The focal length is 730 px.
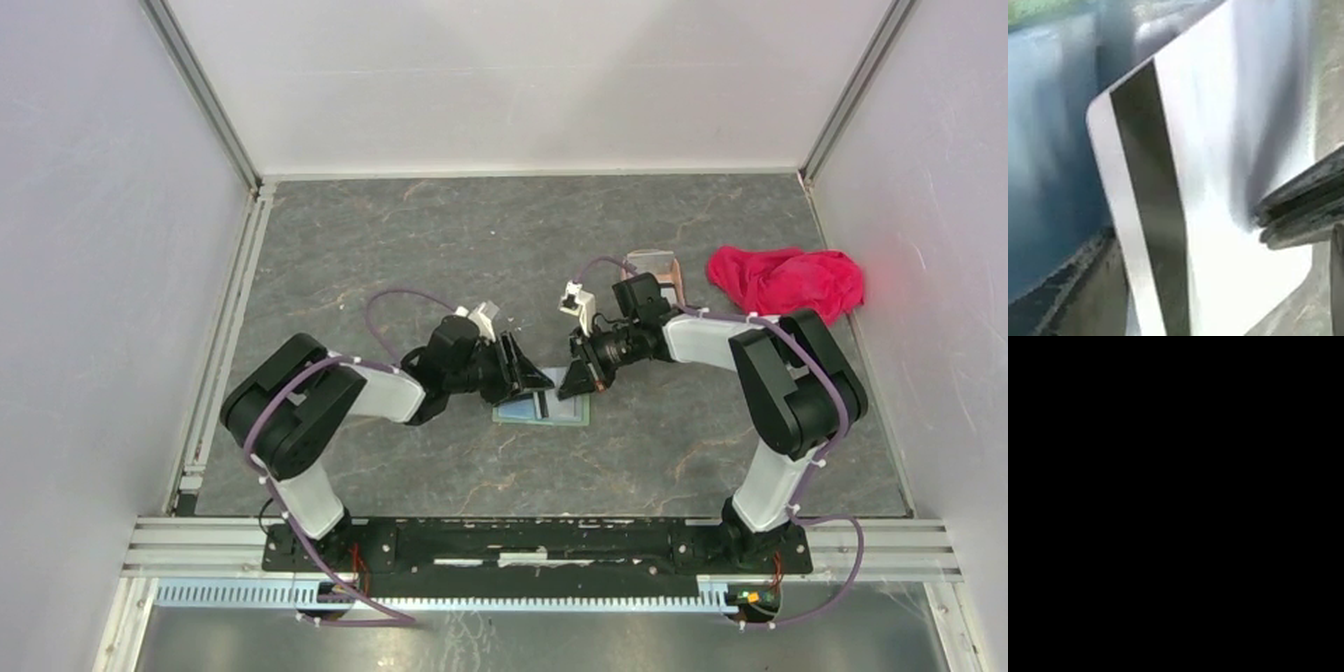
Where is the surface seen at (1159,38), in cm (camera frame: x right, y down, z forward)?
(-0.3, -2.6, 14.7)

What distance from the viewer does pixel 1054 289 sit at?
108mm

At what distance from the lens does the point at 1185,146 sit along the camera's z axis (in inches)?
5.95

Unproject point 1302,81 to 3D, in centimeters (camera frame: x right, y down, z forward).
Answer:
(3.2, -2.1, 18.0)

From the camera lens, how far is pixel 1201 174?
0.513 feet

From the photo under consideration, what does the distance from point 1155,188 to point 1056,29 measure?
0.119ft

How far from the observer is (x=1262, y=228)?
0.18m

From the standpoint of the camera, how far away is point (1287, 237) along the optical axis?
168mm

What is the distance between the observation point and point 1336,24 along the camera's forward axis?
23.0 centimetres

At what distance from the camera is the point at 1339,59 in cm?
23.8

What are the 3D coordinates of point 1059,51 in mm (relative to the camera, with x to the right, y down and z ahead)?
(-21, -22, 137)

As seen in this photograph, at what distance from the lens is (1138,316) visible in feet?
0.51

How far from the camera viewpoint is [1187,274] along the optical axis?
16.3cm
